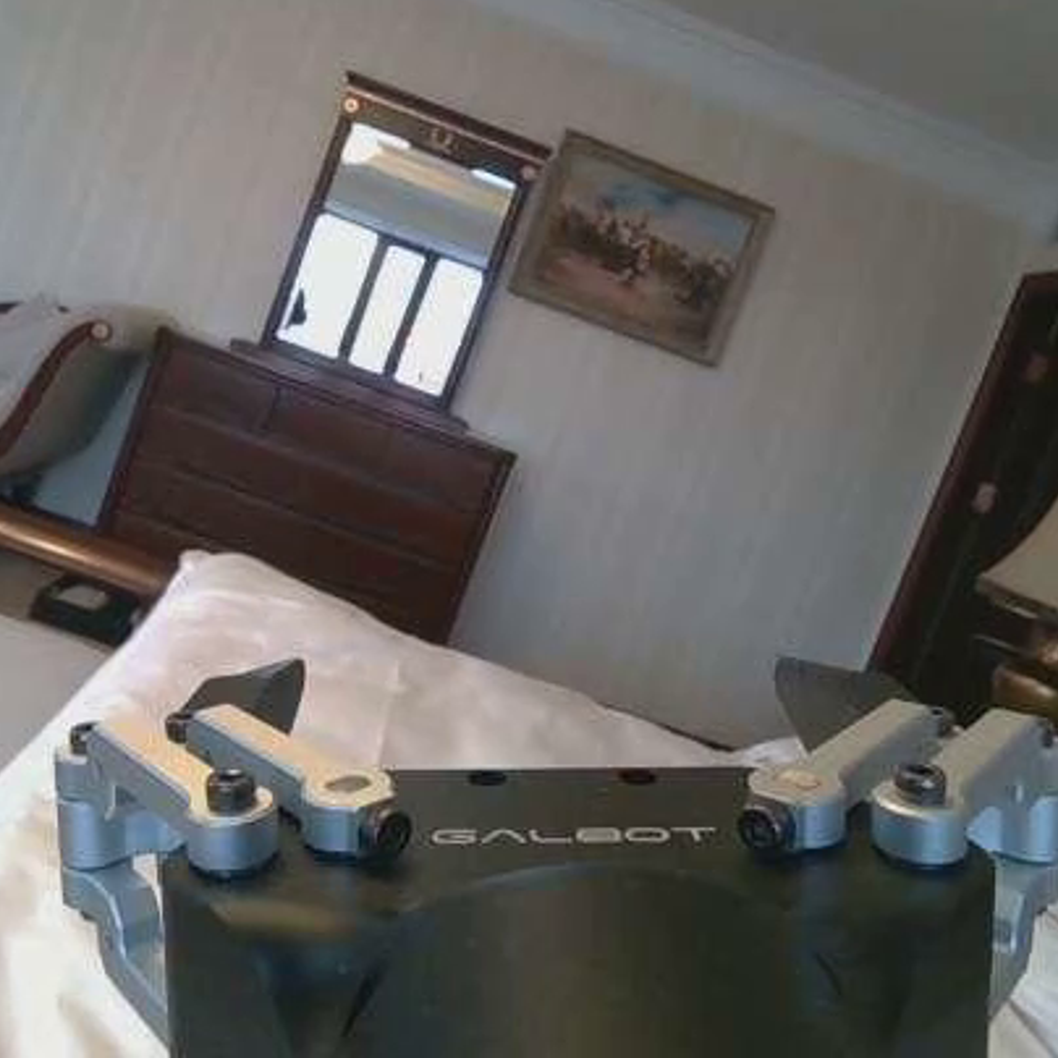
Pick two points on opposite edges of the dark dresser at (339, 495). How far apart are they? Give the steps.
Real size ≈ 113.0 cm
Opposite edges: (131, 427), (479, 541)
Size in pixels = sqrt((479 - 131)^2 + (541 - 427)^2) = 366 px
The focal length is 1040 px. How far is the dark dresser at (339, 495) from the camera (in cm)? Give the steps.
Depth = focal length * real size / size in pixels = 1040 * 113.0 / 366 = 321.1 cm
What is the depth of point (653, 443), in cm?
374.4
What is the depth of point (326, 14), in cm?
355.0
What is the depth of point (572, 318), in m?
3.690
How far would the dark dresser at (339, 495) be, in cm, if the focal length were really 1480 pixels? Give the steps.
Depth = focal length * real size / size in pixels = 1480 * 113.0 / 366 = 456.9 cm
